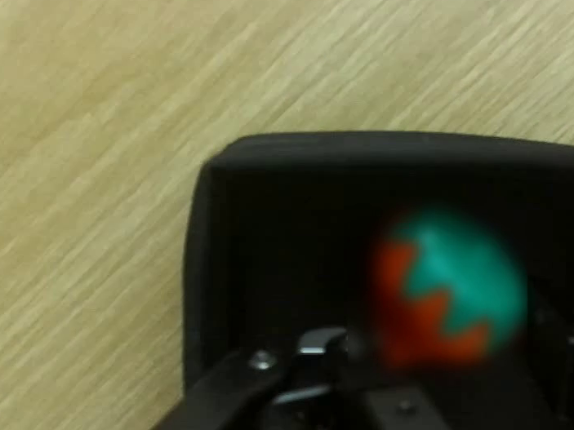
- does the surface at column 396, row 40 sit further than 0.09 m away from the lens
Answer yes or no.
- yes
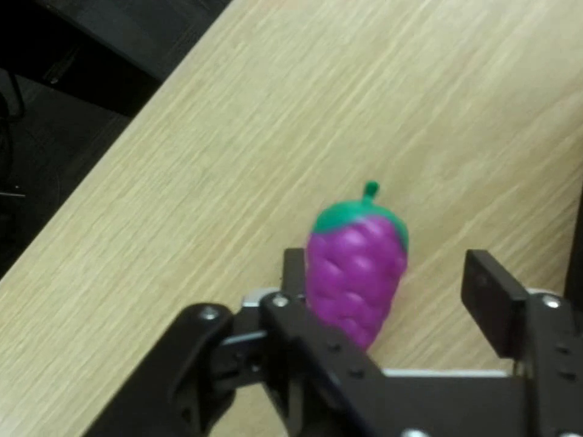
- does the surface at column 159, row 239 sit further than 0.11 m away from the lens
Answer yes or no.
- yes
